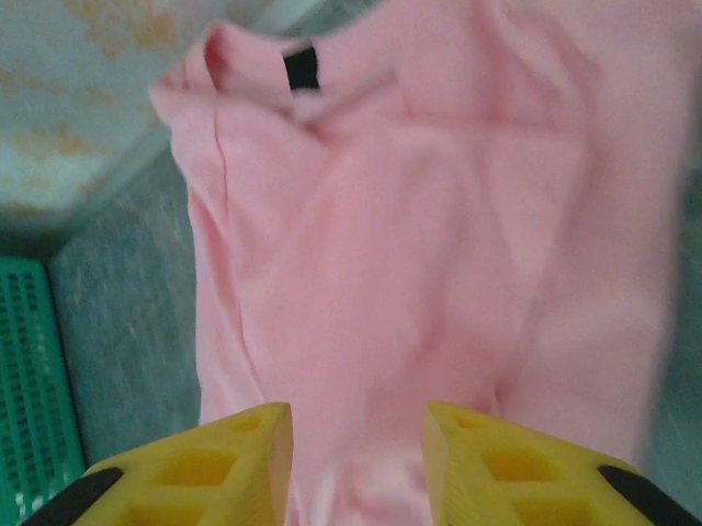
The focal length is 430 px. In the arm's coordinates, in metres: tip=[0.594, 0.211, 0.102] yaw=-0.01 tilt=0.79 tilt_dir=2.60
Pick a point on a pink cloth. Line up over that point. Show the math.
Pink cloth: at (444, 227)
Going straight down, the gripper lands at: (498, 346)
Error right in the picture: about -0.021 m
Error up in the picture: about 0.042 m
Picture right, in the arm's axes = (cos(yaw), sin(yaw)) = (cos(-0.01), sin(-0.01)) = (1.000, -0.010)
Picture up, in the arm's axes = (-sin(yaw), cos(yaw)) = (0.010, 1.000)
Move = error right * picture right + error up * picture up = -0.021 * (1.000, -0.010) + 0.042 * (0.010, 1.000) = (-0.021, 0.042) m
New position = tip + move = (0.594, 0.211) + (-0.021, 0.042) = (0.573, 0.253) m
Length of the move = sqrt((-0.021)^2 + 0.042^2) = 0.047 m
Lined up before the move (within 0.02 m)? 0.047 >= 0.02, so no
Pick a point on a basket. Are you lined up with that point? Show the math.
Basket: at (40, 443)
Going straight down, the gripper lands at: (498, 346)
Error right in the picture: about -0.414 m
Error up in the picture: about -0.162 m
Picture right, in the arm's axes = (cos(yaw), sin(yaw)) = (cos(-0.01), sin(-0.01)) = (1.000, -0.010)
Picture up, in the arm's axes = (-sin(yaw), cos(yaw)) = (0.010, 1.000)
Move = error right * picture right + error up * picture up = -0.414 * (1.000, -0.010) + (-0.162) * (0.010, 1.000) = (-0.416, -0.158) m
New position = tip + move = (0.594, 0.211) + (-0.416, -0.158) = (0.178, 0.053) m
Length of the move = sqrt((-0.416)^2 + (-0.158)^2) = 0.445 m
Lined up (within 0.02 m)? 0.445 >= 0.02, so no
